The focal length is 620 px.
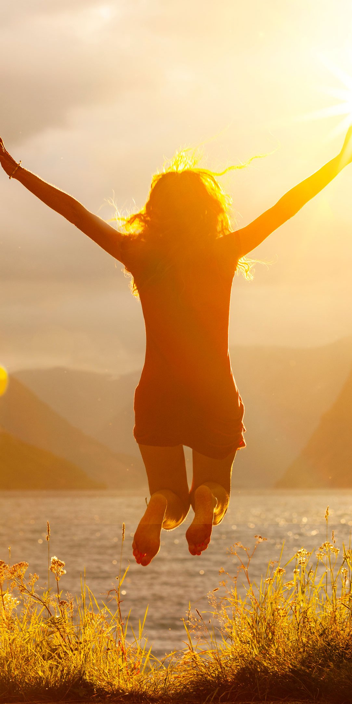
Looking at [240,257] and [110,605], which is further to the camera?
[110,605]

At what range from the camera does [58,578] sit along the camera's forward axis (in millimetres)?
4203

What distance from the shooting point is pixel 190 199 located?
425 cm

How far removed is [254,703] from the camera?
376cm

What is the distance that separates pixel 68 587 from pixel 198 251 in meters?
33.3

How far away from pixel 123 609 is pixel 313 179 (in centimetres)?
2853

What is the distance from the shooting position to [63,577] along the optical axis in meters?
38.8

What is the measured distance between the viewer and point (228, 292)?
421 centimetres

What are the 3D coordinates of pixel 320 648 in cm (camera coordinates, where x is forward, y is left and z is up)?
(404, -94, -194)

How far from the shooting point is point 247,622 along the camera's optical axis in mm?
4324

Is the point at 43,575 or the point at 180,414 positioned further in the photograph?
the point at 43,575

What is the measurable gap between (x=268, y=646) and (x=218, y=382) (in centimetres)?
184

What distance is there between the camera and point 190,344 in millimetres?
4012

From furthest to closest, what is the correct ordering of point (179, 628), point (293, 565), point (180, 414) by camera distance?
point (293, 565)
point (179, 628)
point (180, 414)

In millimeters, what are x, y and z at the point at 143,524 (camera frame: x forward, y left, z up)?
(3830, 202, -1070)

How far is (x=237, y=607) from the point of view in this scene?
4.42m

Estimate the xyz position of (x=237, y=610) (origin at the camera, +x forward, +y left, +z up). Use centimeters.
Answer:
(444, -44, -186)

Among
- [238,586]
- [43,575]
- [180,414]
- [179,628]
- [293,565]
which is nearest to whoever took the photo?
[180,414]

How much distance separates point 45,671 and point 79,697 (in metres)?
0.28

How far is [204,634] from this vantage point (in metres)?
4.63

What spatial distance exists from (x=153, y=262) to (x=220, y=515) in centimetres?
176

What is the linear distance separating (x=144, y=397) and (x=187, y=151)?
1.93 m

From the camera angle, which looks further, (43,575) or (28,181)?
(43,575)
